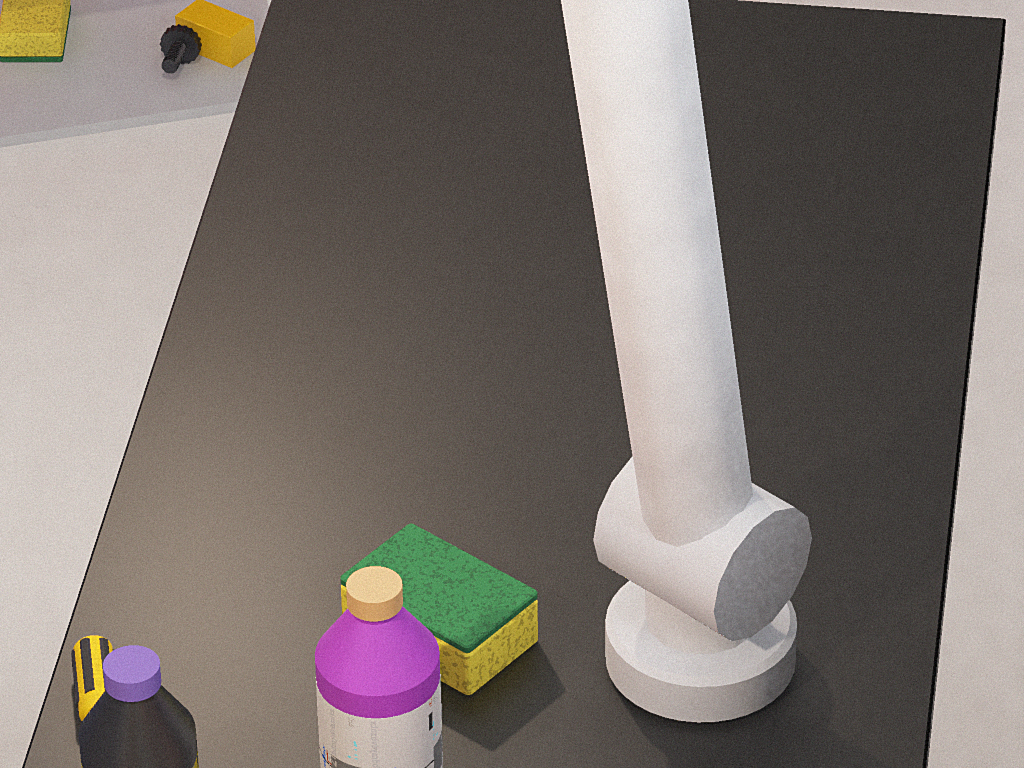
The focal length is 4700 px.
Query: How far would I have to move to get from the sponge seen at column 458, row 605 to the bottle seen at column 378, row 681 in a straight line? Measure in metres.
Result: 0.2 m.
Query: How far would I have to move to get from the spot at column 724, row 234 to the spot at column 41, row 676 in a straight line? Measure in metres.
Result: 1.0 m.
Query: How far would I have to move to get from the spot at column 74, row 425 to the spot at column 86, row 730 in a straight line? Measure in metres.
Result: 1.5 m.
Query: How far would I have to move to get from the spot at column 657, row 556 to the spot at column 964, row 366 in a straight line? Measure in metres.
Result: 0.4 m.
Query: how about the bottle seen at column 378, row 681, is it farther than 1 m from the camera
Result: Yes.
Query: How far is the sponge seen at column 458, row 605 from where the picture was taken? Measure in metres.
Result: 2.7 m.
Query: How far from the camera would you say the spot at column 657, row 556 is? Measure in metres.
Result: 2.6 m.
